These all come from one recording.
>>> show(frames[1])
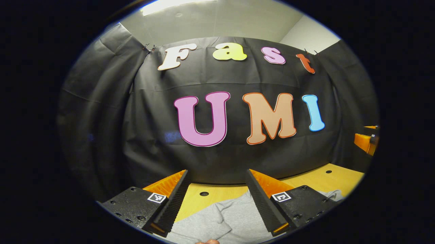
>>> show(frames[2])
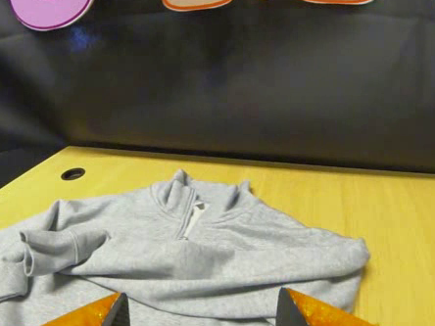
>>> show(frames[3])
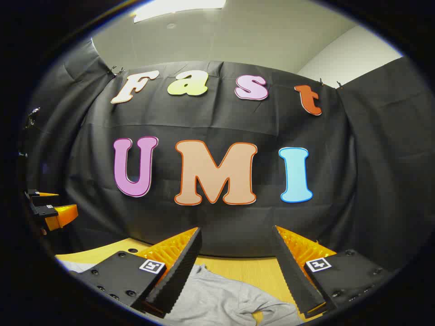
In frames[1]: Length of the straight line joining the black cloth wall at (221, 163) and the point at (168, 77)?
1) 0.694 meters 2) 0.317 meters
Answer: 1
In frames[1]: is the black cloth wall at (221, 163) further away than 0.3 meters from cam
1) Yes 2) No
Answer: 1
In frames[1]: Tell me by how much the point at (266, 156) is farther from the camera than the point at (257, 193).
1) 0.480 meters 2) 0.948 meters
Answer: 1
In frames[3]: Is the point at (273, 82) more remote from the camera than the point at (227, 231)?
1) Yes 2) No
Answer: 1
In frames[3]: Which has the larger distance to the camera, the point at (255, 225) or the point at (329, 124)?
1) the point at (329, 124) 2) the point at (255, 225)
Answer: 1
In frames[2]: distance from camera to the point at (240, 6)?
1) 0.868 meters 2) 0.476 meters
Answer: 2
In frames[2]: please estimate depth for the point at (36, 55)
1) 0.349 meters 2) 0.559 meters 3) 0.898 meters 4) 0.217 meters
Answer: 2
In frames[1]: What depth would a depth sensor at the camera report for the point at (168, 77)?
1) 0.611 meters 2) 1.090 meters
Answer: 1
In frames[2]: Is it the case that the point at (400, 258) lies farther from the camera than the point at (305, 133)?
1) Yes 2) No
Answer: 2
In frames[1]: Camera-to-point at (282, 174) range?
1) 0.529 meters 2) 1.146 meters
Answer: 1
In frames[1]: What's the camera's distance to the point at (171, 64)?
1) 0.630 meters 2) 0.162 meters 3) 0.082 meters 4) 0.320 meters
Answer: 1
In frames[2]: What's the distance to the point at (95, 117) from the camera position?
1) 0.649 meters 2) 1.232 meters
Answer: 1
